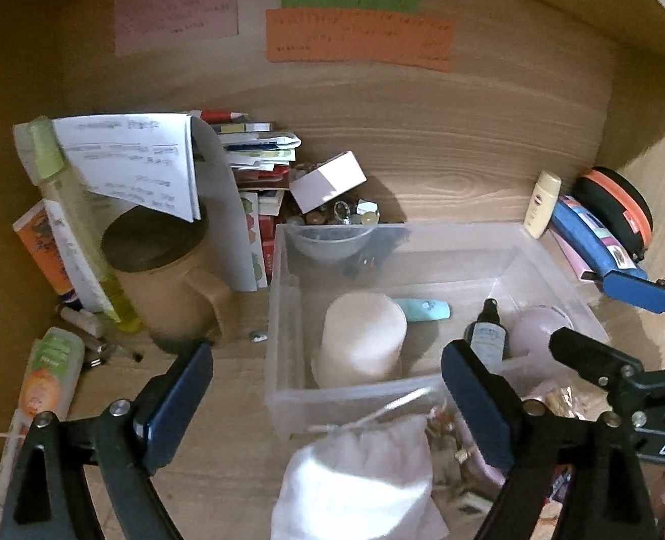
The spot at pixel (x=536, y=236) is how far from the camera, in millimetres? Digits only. 394
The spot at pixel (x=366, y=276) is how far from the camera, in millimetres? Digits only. 317
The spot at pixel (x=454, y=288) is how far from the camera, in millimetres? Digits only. 322
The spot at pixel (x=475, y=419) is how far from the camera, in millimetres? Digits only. 79
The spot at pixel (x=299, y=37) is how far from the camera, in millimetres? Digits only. 251
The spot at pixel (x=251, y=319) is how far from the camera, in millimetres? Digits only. 284
